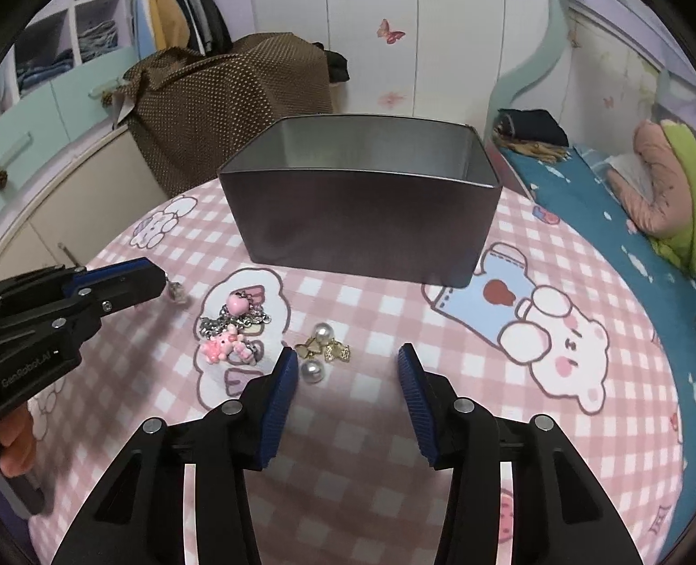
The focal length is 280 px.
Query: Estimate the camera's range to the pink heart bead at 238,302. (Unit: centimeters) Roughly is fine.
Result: 14cm.
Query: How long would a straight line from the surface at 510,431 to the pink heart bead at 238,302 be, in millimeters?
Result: 140mm.
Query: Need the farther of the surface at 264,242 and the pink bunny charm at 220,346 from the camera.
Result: The surface at 264,242.
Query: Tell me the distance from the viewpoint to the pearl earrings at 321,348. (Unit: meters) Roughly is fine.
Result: 0.14m.
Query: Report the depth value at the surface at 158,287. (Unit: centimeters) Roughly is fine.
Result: 12cm.
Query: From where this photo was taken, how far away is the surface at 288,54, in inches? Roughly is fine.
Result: 23in.
